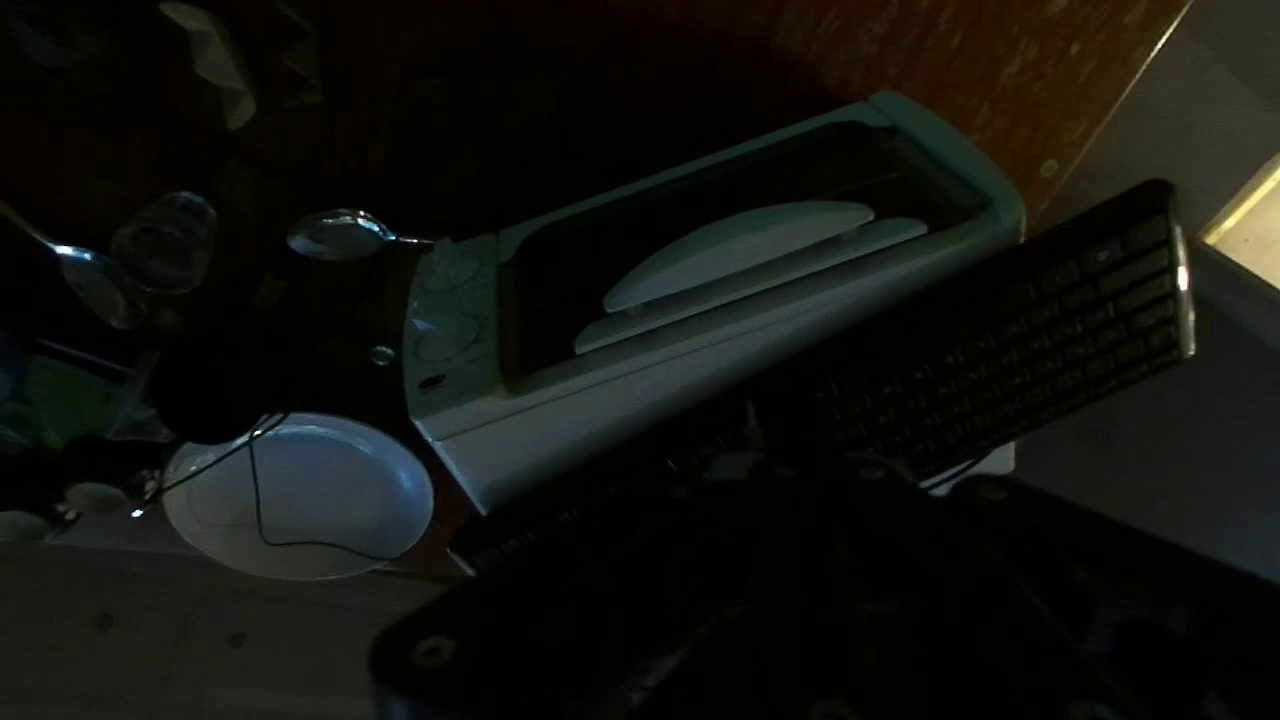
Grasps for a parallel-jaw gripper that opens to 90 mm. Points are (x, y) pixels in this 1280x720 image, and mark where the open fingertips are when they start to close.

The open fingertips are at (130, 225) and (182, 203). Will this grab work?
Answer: No

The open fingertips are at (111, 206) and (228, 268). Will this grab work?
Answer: Yes

